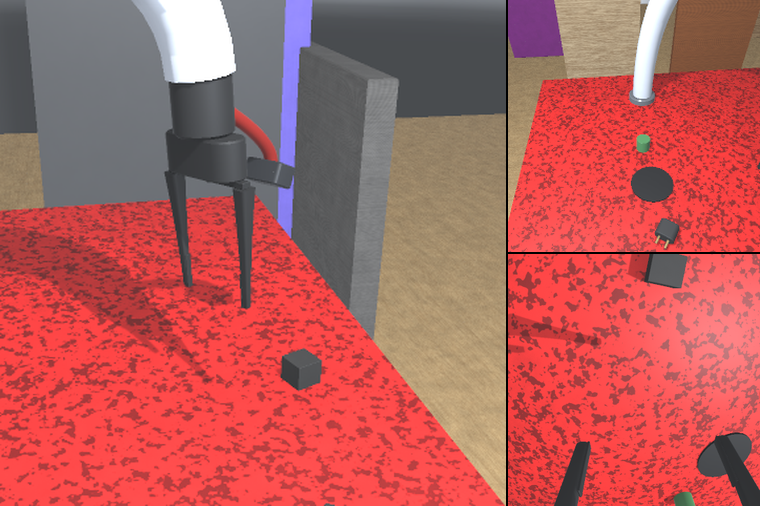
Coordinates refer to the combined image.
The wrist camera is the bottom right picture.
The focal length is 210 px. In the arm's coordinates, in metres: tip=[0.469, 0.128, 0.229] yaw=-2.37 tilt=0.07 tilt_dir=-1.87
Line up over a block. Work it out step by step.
Block: at (666, 269)
Where the gripper would land: (636, 364)
Error right in the image ~ 0.027 m
Error up in the image ~ 0.102 m
Image right, in the arm's axes = (cos(yaw), sin(yaw)) = (cos(-2.37), sin(-2.37)) = (-0.717, -0.697)
Image up, in the arm's axes = (-sin(yaw), cos(yaw)) = (0.697, -0.717)
Move = error right * image right + error up * image up = 0.027 * (-0.717, -0.697) + 0.102 * (0.697, -0.717) = (0.052, -0.092) m
Target = tip + move = (0.469, 0.128) + (0.052, -0.092) = (0.521, 0.036) m
Length of the move = sqrt(0.052**2 + (-0.092)**2) = 0.106 m
Lined up before the move (within 0.02 m)? 0.106 >= 0.02, so no
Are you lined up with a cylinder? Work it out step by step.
Cylinder: at (683, 499)
Where the gripper would land: (636, 364)
Error right in the image ~ 0.081 m
Error up in the image ~ -0.257 m
Image right, in the arm's axes = (cos(yaw), sin(yaw)) = (cos(-2.37), sin(-2.37)) = (-0.717, -0.697)
Image up, in the arm's axes = (-sin(yaw), cos(yaw)) = (0.697, -0.717)
Move = error right * image right + error up * image up = 0.081 * (-0.717, -0.697) + (-0.257) * (0.697, -0.717) = (-0.237, 0.128) m
Target = tip + move = (0.469, 0.128) + (-0.237, 0.128) = (0.232, 0.256) m
Length of the move = sqrt((-0.237)**2 + 0.128**2) = 0.269 m
Lined up (within 0.02 m)? 0.269 >= 0.02, so no
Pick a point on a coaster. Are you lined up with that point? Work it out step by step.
Coaster: at (712, 459)
Where the gripper would land: (636, 364)
Error right in the image ~ 0.123 m
Error up in the image ~ -0.171 m
Image right, in the arm's axes = (cos(yaw), sin(yaw)) = (cos(-2.37), sin(-2.37)) = (-0.717, -0.697)
Image up, in the arm's axes = (-sin(yaw), cos(yaw)) = (0.697, -0.717)
Move = error right * image right + error up * image up = 0.123 * (-0.717, -0.697) + (-0.171) * (0.697, -0.717) = (-0.207, 0.037) m
Target = tip + move = (0.469, 0.128) + (-0.207, 0.037) = (0.262, 0.165) m
Length of the move = sqrt((-0.207)**2 + 0.037**2) = 0.210 m
Lined up (within 0.02 m)? 0.210 >= 0.02, so no
